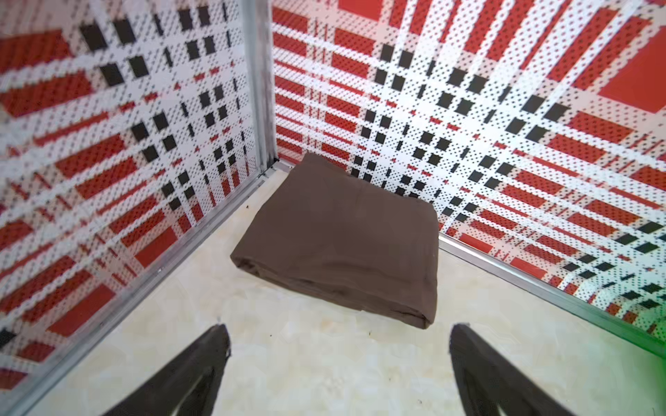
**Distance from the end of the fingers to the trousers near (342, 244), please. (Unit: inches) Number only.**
12.0

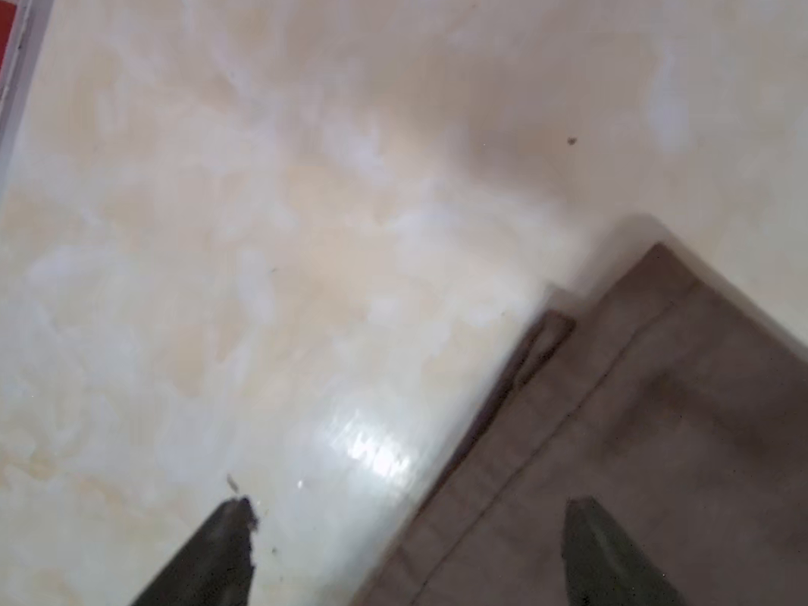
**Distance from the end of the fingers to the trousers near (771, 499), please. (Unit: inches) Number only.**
4.5

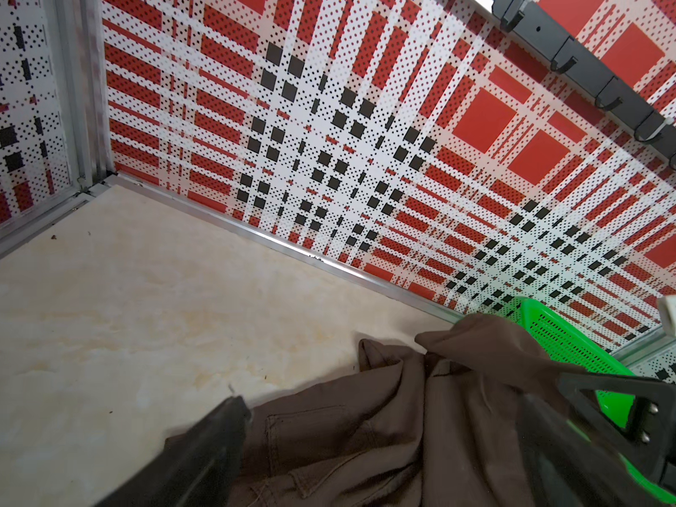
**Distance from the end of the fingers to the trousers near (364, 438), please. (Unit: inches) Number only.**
12.3

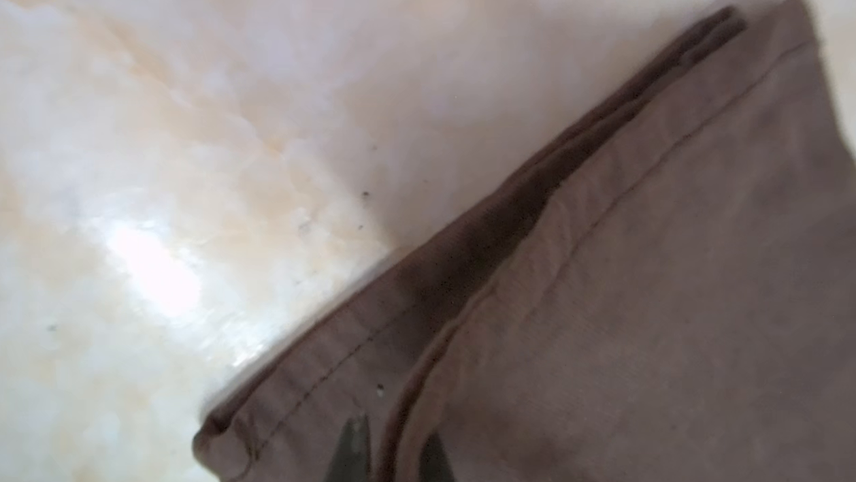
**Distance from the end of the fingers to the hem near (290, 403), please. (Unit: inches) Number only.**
2.2

